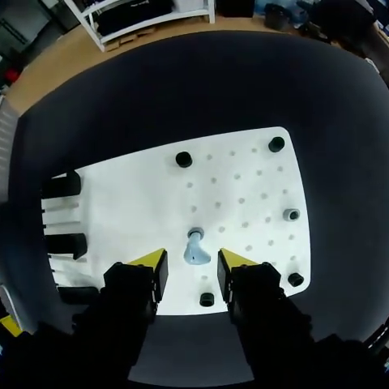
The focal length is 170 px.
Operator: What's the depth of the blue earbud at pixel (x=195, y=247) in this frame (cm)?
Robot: 10.9 cm
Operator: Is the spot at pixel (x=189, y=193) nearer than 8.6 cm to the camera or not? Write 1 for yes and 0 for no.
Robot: 0
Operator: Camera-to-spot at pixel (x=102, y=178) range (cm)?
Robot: 15.3 cm
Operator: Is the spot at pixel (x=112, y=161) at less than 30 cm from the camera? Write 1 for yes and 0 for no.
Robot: 1
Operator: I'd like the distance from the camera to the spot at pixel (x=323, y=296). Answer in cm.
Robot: 12.3 cm
